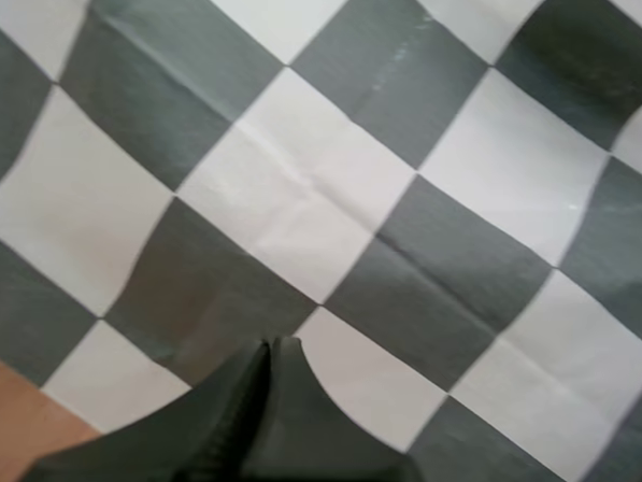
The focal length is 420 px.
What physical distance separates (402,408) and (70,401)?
316mm

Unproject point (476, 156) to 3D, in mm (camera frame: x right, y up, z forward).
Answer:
(144, 78, 383)

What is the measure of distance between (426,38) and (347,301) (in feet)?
0.85

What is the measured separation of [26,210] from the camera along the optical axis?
14.99 inches

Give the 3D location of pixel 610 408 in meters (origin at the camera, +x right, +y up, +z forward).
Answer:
(0.280, -0.162, 0.400)

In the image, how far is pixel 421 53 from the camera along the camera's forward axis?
15.37 inches

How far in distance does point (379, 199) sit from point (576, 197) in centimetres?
19.5

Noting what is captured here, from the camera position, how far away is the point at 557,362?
392mm

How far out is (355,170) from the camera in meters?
0.37

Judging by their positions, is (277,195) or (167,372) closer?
(277,195)

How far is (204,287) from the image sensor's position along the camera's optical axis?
375 mm

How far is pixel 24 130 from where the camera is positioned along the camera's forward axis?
0.37 m

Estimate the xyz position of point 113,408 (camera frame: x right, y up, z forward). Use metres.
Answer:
(-0.200, -0.162, 0.400)

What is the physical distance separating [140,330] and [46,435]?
0.11 metres

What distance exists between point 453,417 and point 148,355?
298 mm

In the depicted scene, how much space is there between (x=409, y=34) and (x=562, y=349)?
331 millimetres

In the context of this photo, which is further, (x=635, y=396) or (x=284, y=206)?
(x=635, y=396)

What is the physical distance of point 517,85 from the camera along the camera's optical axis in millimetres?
403

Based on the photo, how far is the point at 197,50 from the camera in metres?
0.35

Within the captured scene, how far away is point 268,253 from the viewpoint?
1.187 feet
